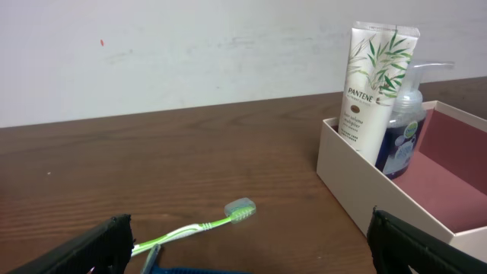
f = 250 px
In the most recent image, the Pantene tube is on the right.
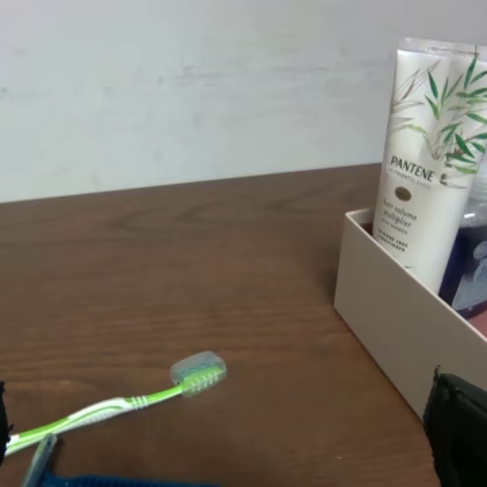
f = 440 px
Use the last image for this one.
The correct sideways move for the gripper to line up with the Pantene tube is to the right.
